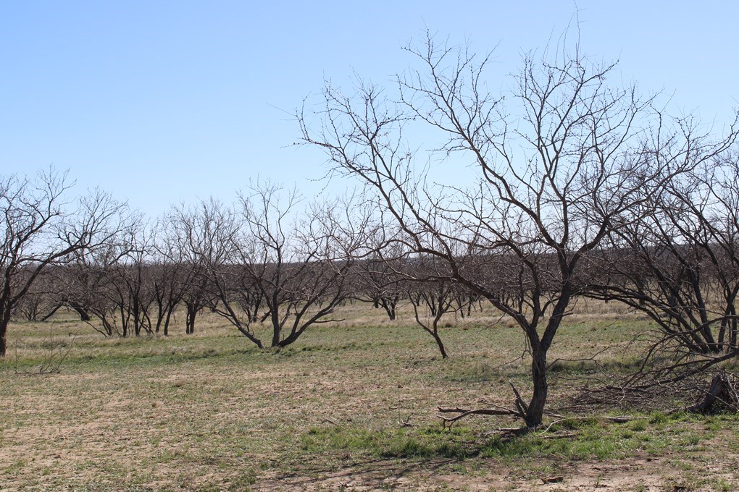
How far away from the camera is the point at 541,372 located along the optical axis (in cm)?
715

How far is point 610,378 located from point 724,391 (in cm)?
182

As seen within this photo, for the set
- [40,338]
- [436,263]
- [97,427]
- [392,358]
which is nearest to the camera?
[97,427]

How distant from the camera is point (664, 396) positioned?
8325 millimetres

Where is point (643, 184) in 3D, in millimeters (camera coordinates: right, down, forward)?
(2840, -643, 6743)

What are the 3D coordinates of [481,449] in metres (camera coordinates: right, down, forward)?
(1.21, 2.21, 7.03)

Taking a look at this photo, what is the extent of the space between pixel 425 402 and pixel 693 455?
554 cm

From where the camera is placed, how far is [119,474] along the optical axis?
706 cm

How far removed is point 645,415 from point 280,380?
29.4ft

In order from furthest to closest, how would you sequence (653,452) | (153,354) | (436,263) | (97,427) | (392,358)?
(153,354)
(392,358)
(436,263)
(97,427)
(653,452)

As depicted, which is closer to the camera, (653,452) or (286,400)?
(653,452)

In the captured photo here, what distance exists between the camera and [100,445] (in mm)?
8763

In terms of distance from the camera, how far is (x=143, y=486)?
21.4 feet

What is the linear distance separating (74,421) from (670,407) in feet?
29.6

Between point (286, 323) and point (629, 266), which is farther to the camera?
point (286, 323)

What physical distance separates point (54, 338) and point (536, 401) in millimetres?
27856

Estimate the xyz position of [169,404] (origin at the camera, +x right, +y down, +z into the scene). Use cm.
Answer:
(-375, 296, 1215)

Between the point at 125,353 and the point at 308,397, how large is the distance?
12.3 m

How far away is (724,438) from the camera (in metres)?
6.39

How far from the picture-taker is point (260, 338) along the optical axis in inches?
1108

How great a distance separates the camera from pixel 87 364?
20121 millimetres

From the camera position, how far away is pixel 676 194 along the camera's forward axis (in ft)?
34.5

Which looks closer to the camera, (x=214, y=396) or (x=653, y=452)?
(x=653, y=452)
